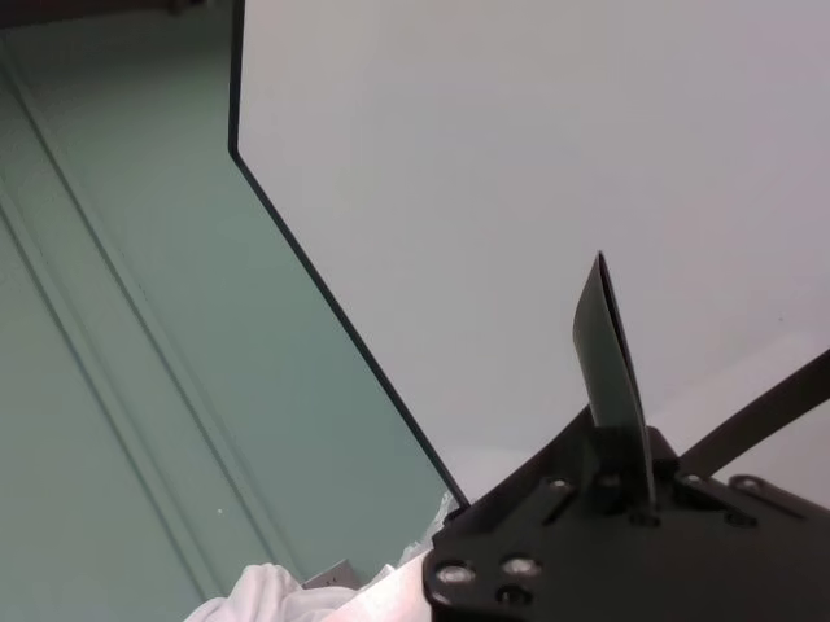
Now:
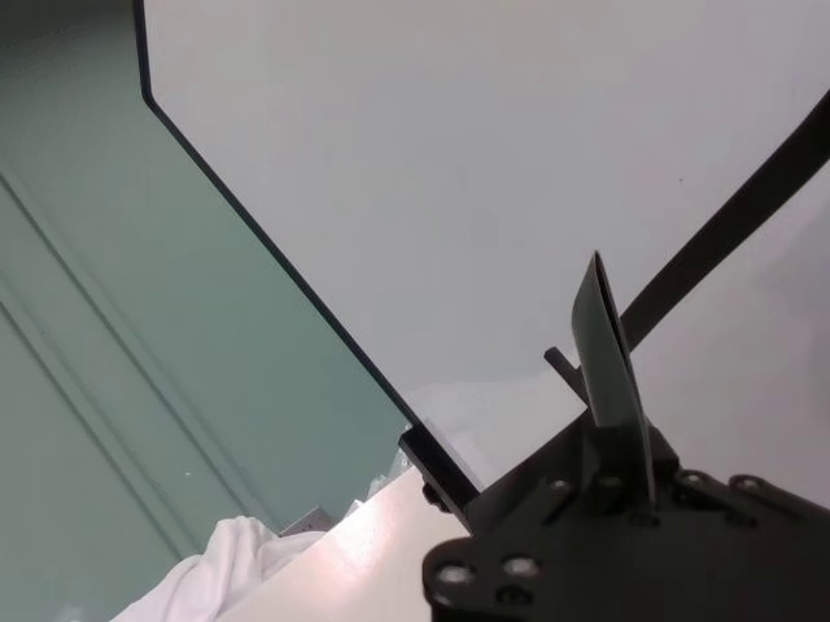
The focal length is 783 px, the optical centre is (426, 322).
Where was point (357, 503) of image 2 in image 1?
[388, 568]
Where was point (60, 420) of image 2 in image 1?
[102, 445]
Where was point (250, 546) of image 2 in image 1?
[275, 596]
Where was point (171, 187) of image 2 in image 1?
[236, 226]
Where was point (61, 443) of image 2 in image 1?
[101, 468]
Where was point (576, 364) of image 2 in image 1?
hidden
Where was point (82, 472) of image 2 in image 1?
[117, 499]
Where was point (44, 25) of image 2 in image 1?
[133, 60]
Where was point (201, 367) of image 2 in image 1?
[245, 405]
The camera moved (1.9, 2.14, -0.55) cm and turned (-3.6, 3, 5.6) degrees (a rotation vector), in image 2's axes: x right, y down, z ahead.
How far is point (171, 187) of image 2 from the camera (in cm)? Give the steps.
Same point in image 1: (236, 226)
Lens distortion: small
Corrected for the turn = (236, 226) rotated by (3.6, -3, -5.6) degrees = (179, 195)
Shift in x = 179 − 171 = 8 px, too small to triangulate
Depth ≈ 205.6 cm
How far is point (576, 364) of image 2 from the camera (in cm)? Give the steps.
Same point in image 1: hidden, so can't triangulate
Depth ≈ 48.6 cm
